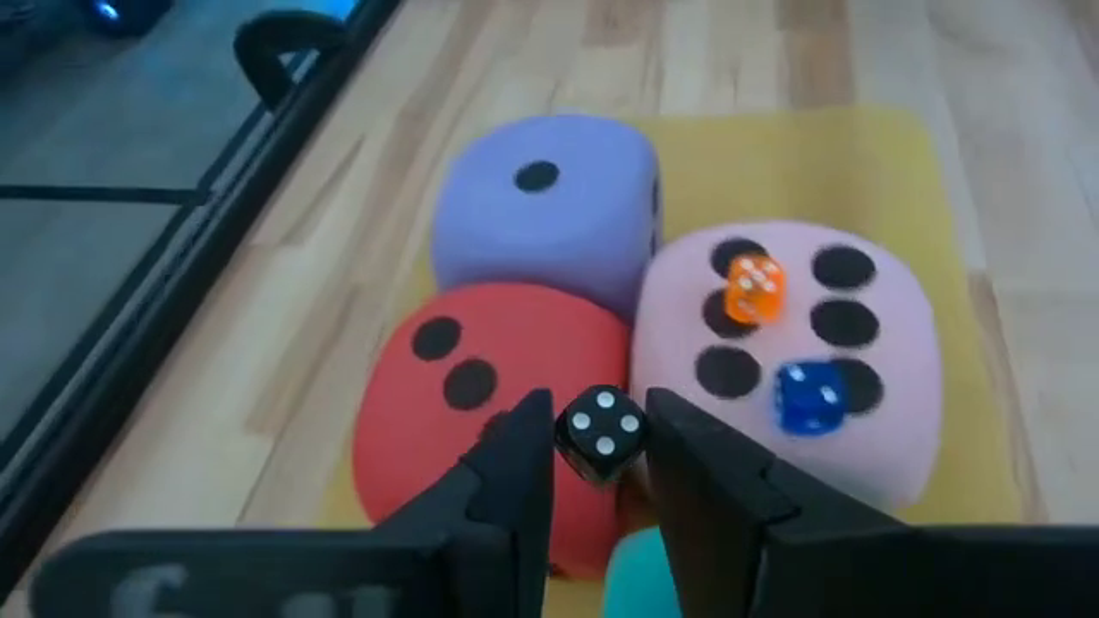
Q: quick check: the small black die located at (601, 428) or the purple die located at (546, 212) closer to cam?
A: the small black die
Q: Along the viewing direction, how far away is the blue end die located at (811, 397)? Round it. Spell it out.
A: thirteen centimetres
